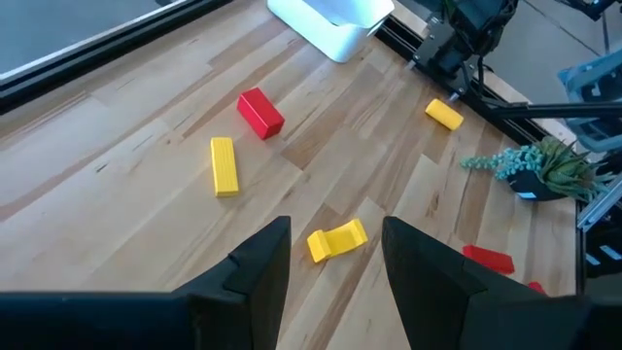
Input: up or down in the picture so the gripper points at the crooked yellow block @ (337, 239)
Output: down
